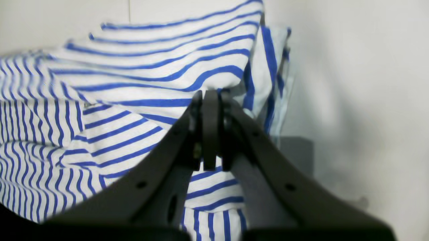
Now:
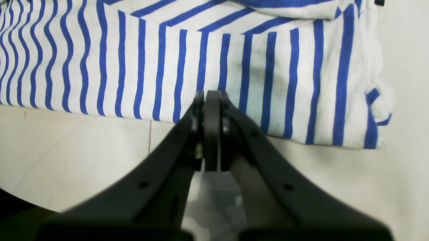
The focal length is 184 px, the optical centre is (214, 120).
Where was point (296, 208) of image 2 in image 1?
on the gripper
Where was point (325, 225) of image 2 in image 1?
on the gripper
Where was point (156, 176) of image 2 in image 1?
on the gripper
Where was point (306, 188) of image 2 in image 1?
on the gripper
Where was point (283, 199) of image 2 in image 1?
on the gripper
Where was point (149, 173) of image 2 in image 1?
on the gripper
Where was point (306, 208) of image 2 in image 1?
on the gripper
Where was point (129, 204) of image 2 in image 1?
on the gripper
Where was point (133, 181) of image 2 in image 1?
on the gripper
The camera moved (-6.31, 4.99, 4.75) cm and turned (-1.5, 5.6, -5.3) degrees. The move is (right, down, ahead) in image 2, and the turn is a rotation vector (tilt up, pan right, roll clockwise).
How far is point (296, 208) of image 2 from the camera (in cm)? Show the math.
In image 1: it moves with the camera, so can't triangulate
Depth ≈ 5.0 cm
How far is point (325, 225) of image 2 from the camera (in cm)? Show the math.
In image 1: it moves with the camera, so can't triangulate
Depth ≈ 4.5 cm
